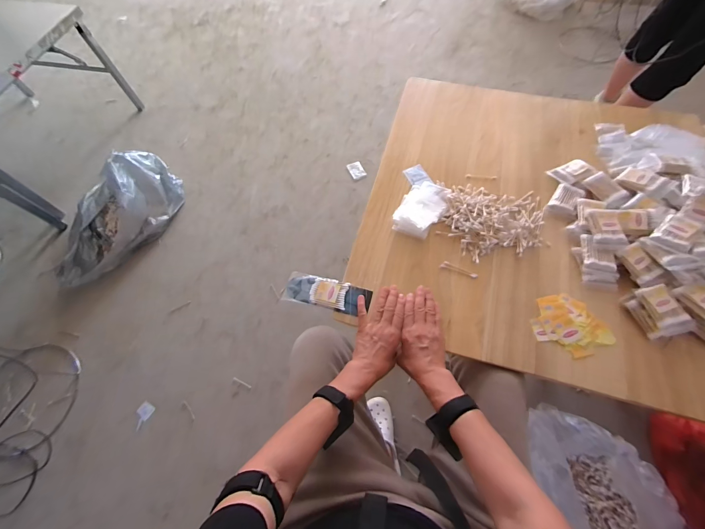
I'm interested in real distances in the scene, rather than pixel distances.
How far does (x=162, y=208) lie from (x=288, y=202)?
0.53m

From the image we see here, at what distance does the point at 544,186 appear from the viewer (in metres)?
0.70

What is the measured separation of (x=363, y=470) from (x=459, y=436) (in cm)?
17.9

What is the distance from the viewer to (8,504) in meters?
0.85

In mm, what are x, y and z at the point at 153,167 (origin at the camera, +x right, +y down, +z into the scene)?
(-844, -410, 1263)

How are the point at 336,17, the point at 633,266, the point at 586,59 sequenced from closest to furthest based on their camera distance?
1. the point at 633,266
2. the point at 586,59
3. the point at 336,17

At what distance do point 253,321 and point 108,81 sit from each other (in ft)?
6.15

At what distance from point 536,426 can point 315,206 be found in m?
1.11

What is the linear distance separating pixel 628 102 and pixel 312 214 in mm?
1326

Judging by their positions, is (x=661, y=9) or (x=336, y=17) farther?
(x=336, y=17)

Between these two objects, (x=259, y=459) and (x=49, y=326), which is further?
(x=49, y=326)

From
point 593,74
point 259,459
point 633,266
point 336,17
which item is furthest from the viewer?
point 336,17

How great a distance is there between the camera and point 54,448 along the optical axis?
93.3cm

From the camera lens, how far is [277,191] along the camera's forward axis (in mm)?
1373

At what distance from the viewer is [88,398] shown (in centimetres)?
101.7

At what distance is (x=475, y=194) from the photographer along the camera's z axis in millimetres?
683

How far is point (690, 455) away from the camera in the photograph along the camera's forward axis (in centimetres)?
81.3

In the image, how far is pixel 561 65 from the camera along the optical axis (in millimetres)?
1611

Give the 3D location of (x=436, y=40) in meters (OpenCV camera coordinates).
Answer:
(0.501, -1.345, 1.785)

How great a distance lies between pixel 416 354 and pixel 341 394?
156 mm

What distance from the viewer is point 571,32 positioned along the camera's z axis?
170.9 cm

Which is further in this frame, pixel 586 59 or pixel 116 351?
pixel 586 59

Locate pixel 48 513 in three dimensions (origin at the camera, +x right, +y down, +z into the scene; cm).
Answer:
(-89.2, 73.0, 87.4)
